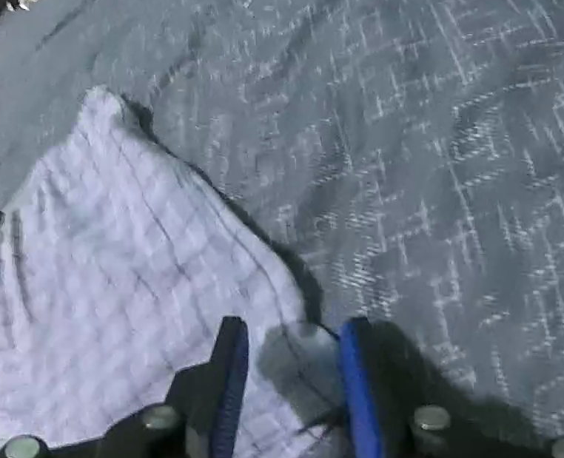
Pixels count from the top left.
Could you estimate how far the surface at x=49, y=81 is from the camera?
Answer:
That's 0.371m.
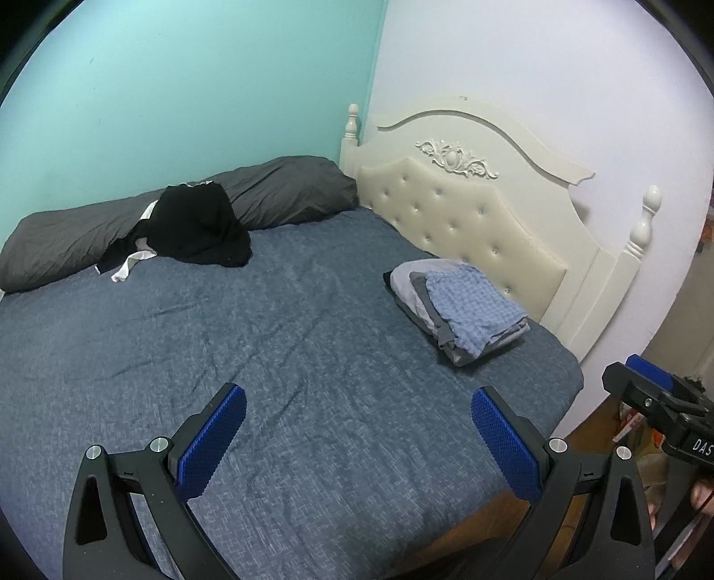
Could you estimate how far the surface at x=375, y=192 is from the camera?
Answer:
That's 1.237m.
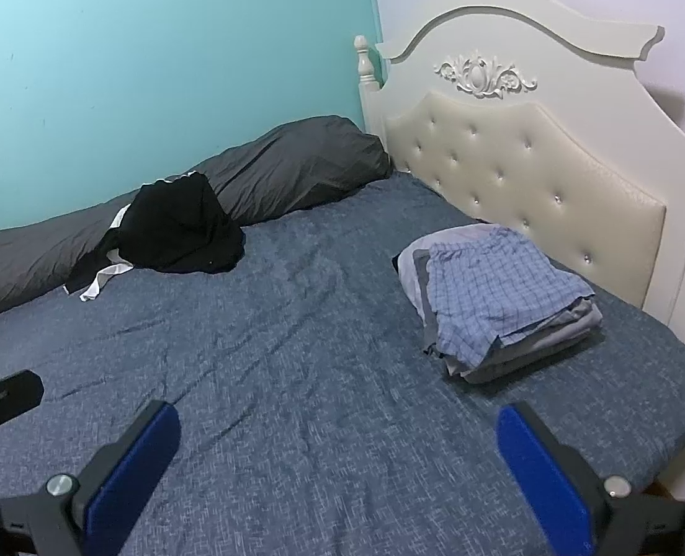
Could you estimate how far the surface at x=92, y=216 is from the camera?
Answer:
That's 1.135m.
